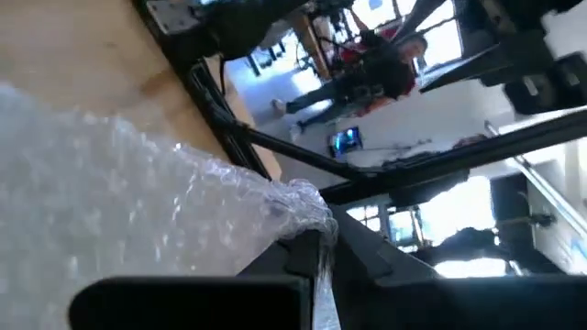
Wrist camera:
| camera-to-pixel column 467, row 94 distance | 3.91 m |
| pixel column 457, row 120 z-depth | 4.04 m |
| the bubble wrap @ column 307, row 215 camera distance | 0.09 m |
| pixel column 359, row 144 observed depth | 4.38 m |
